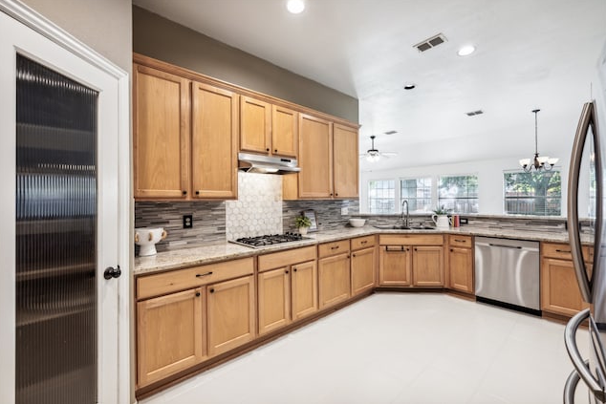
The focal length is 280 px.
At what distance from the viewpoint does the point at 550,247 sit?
9.96ft

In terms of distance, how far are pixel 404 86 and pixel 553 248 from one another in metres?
2.60

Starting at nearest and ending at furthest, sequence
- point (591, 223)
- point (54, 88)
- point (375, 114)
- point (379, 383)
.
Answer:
point (591, 223) < point (54, 88) < point (379, 383) < point (375, 114)

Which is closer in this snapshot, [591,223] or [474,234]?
[591,223]

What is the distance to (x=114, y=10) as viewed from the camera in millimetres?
1679

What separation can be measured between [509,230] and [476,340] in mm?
1835

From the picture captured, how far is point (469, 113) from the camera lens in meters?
5.17

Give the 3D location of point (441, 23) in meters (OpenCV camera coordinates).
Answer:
(1.19, -1.54, 2.40)

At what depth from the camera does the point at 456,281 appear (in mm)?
3775

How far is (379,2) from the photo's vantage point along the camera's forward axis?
2.14m

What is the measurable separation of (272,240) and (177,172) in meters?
1.13

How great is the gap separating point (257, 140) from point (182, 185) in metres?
0.88

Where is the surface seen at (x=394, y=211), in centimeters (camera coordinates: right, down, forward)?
(306, 32, 934)

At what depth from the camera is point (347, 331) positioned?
9.16 ft

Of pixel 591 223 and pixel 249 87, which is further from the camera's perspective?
pixel 249 87

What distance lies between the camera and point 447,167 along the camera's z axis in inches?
319

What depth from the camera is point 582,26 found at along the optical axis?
2.46 metres

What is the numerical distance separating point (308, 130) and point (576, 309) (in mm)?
3396

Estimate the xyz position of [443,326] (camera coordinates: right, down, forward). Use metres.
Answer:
(1.46, 1.29, 2.90)

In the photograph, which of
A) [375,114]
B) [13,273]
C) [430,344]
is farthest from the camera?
[375,114]

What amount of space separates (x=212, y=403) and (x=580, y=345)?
324cm

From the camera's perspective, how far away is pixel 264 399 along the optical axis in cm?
186

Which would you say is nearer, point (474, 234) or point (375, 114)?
point (474, 234)
